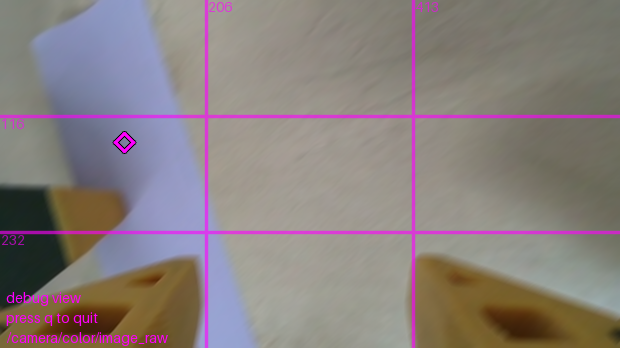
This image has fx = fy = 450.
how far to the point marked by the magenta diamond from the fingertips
6.9 inches

